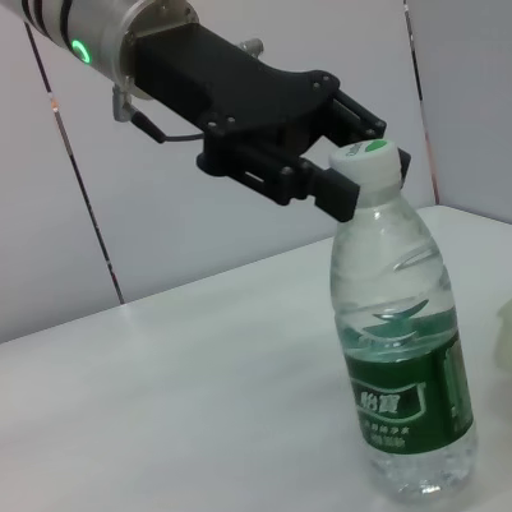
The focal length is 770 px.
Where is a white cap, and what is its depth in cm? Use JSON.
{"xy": [372, 165], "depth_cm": 37.0}
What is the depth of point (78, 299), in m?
0.869
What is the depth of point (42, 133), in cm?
80.2
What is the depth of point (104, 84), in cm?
80.6
